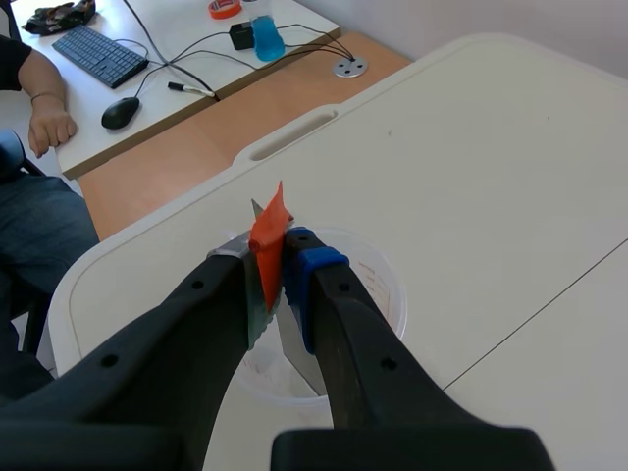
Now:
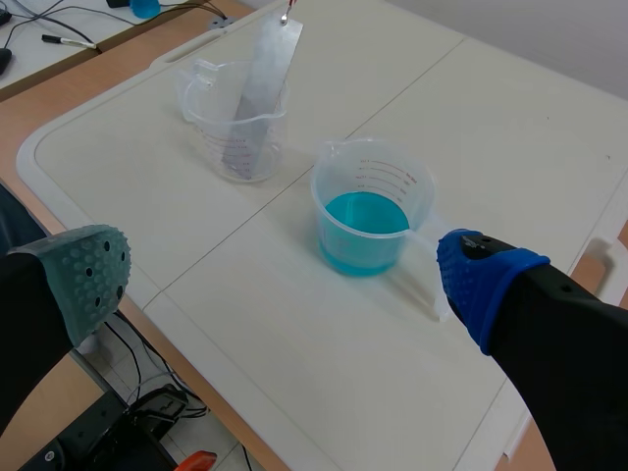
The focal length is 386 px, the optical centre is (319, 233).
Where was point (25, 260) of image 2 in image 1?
on the gripper
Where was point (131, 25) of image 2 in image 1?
[253, 69]
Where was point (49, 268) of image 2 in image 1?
on the gripper
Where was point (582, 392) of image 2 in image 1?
on the gripper
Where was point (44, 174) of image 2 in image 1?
[72, 325]
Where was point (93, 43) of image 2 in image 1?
[212, 91]
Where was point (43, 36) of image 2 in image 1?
[169, 84]
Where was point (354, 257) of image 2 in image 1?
out of view
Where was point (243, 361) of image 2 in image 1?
out of view
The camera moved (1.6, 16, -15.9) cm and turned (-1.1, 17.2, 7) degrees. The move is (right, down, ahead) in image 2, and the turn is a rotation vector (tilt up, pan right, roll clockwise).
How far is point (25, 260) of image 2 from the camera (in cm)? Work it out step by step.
Match in image 1: it moves with the camera, so can't triangulate
Estimated depth ≈ 8.0 cm
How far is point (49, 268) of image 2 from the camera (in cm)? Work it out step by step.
Match in image 1: it moves with the camera, so can't triangulate
Estimated depth ≈ 8.4 cm
